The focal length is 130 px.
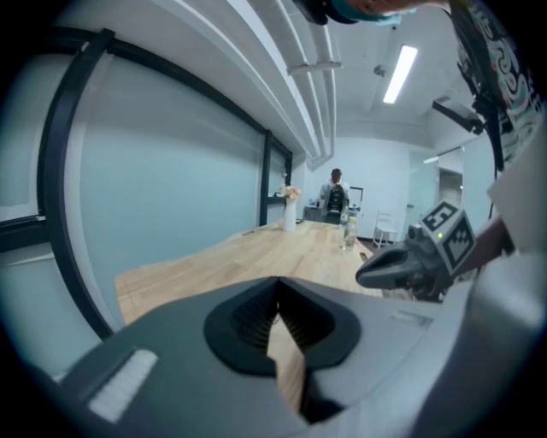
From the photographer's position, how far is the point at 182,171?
74.7cm

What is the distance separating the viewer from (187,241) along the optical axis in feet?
2.776

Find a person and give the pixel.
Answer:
[335, 197]

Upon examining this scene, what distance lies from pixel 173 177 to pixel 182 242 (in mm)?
457

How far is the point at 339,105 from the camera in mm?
2616

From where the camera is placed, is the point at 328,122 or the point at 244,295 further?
the point at 328,122

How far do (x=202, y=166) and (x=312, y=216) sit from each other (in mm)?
2542

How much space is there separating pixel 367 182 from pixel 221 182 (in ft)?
10.826

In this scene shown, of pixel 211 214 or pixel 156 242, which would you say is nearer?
pixel 156 242

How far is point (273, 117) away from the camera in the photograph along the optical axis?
1.208 metres

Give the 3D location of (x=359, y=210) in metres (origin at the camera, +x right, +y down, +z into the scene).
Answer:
(1.799, -0.102, 2.484)

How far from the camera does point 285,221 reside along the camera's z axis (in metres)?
0.947

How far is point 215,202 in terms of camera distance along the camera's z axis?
1.060 meters

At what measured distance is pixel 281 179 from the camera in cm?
232.2

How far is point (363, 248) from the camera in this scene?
2.200ft

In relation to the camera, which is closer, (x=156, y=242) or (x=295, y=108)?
(x=156, y=242)

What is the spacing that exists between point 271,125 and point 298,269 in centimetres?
161.6

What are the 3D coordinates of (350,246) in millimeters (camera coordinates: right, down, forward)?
(411, 170, 635)
